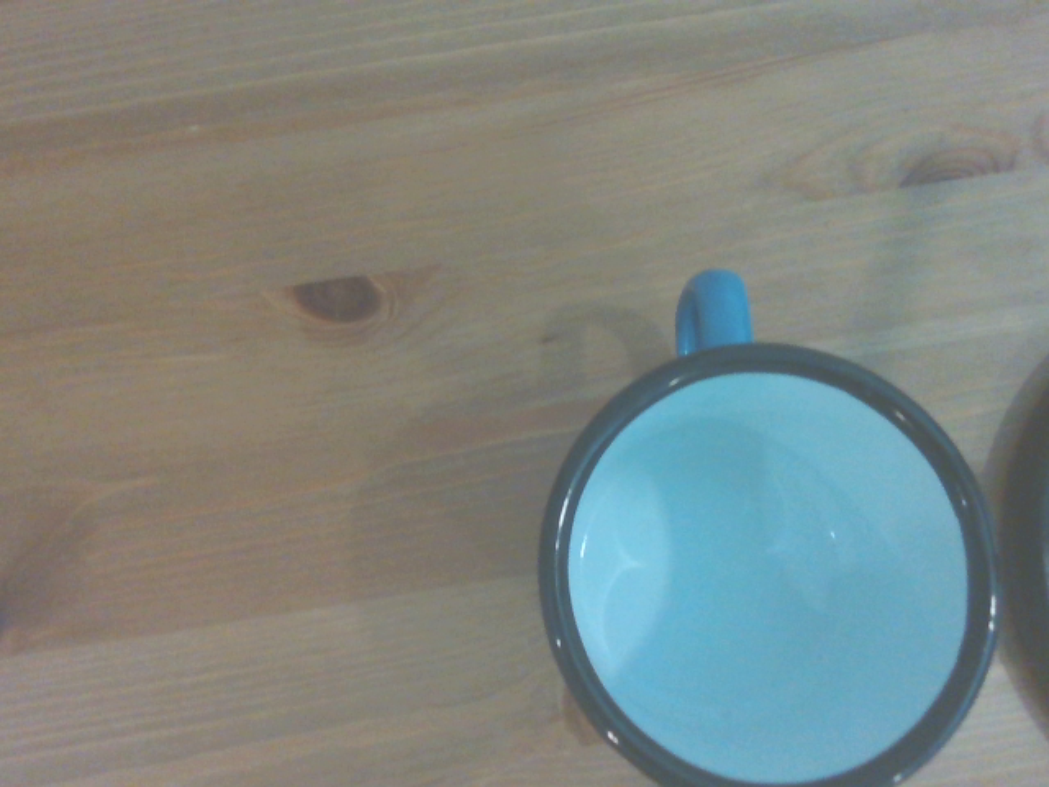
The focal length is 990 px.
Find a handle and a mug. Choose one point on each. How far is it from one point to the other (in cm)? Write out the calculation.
Handle: pixel (717, 313), depth ≈ 22.8 cm
Mug: pixel (771, 566), depth ≈ 27.2 cm
Offset across the image ≈ 6.9 cm
Depth offset = 27.2 - 22.8 = 4.4 cm
Distance = √(offset across the image² + depth offset²) = √(6.9² + 4.4²) = 8.2 cm
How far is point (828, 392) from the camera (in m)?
0.209
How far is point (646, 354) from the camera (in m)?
0.286
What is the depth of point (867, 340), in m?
0.285
